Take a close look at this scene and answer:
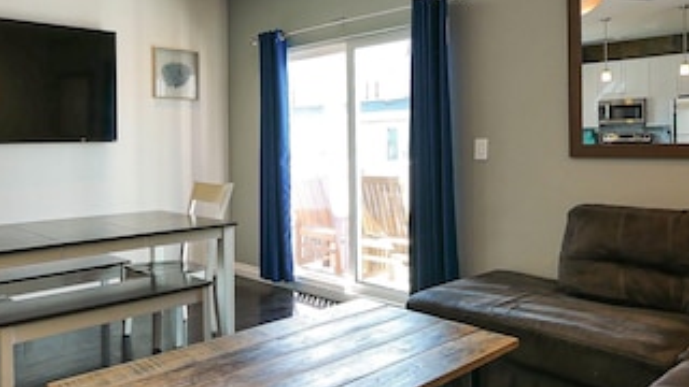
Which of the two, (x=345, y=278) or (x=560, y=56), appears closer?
(x=560, y=56)

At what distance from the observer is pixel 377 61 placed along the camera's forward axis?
4305 millimetres

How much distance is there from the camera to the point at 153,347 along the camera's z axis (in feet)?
11.0

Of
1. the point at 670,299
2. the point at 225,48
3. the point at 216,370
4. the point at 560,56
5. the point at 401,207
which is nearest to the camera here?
the point at 216,370

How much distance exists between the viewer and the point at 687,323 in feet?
8.09

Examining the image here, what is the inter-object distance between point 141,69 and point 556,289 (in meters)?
3.52

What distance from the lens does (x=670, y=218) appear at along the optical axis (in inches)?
109

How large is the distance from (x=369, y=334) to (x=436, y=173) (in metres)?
1.70

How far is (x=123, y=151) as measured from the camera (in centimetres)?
465

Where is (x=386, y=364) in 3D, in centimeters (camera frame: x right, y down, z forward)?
(12, 52, 188)

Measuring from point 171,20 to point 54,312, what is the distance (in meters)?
3.06

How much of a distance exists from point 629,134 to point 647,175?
8.5 inches

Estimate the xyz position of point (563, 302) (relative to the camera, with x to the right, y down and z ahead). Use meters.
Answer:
(0.96, 0.48, 2.76)

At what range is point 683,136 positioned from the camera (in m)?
2.91

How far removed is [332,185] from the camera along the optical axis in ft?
15.5

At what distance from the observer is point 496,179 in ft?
11.7

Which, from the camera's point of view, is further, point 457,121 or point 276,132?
point 276,132

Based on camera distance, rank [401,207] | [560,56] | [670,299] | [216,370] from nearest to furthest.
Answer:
[216,370]
[670,299]
[560,56]
[401,207]

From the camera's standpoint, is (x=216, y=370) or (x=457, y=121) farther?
(x=457, y=121)

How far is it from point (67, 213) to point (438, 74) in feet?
9.49

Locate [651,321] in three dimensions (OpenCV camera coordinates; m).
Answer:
(1.19, 0.49, 2.46)

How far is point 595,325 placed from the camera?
7.94 feet

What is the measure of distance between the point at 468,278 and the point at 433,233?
1.17 ft
